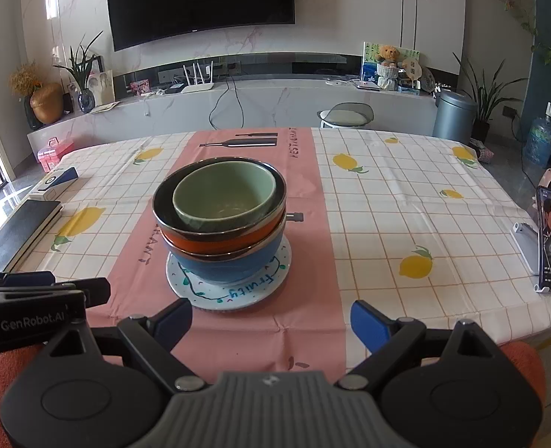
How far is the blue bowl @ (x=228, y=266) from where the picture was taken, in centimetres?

23.4 cm

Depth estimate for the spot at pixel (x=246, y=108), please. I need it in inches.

59.7 in

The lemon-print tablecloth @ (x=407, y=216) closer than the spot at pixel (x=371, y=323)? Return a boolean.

false

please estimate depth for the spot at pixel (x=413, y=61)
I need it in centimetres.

139.8 cm

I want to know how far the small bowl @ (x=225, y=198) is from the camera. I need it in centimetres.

28.9 cm

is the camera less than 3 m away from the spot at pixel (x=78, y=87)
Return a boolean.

true

